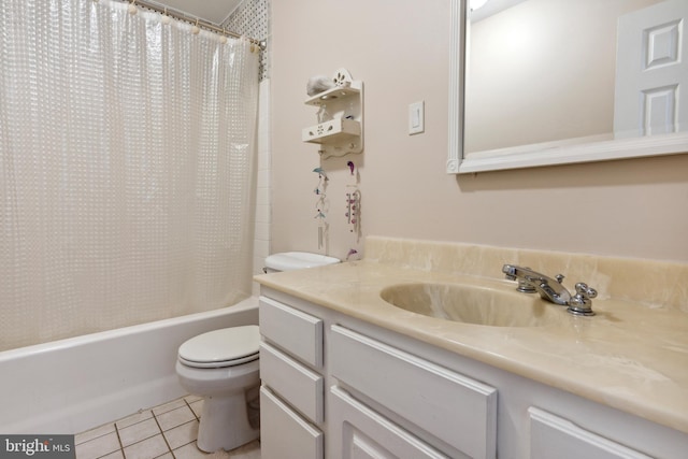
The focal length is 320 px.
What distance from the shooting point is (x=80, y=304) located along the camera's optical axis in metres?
1.53

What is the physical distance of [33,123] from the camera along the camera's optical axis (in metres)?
1.41

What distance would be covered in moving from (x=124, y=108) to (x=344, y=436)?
178cm

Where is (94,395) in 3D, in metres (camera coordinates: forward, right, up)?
(1.44, -1.12, -0.74)

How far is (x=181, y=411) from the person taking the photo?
155 cm

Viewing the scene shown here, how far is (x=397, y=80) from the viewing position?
1193 mm

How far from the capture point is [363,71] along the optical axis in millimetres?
1318

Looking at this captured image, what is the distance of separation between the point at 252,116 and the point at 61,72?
0.90 meters

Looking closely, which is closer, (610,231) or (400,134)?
(610,231)

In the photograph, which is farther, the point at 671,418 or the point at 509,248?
the point at 509,248

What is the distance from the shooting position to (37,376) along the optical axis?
133 centimetres

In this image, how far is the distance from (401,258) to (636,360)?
0.77 meters

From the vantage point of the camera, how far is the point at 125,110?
161 centimetres

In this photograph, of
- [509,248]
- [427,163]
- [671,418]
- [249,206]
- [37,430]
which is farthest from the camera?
[249,206]

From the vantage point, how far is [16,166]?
139 centimetres

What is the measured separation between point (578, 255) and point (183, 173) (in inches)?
72.1

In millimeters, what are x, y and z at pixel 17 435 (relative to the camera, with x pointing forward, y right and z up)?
(1280, -1305, -826)

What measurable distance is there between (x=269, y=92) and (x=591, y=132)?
1.69 meters

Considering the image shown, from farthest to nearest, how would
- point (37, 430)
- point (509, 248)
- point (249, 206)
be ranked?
point (249, 206) → point (37, 430) → point (509, 248)

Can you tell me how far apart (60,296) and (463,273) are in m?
1.77

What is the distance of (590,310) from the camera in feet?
2.15

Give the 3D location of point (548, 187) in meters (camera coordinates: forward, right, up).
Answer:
(0.85, 0.55, 0.11)

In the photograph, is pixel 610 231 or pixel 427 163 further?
pixel 427 163
